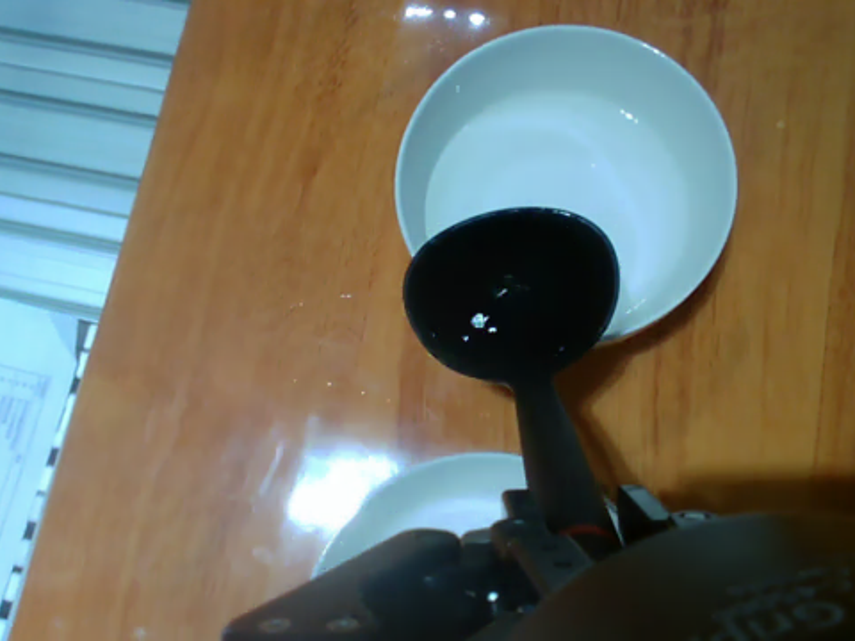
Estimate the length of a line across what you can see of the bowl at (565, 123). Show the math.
Physical size ~ 17.8 cm
Edge pixels: (423, 99), (727, 237)
Size in pixels = sqrt((727 - 423)**2 + (237 - 99)**2) = 334 px
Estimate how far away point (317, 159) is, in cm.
52.7
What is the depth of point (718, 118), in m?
0.425
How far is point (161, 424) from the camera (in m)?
0.493
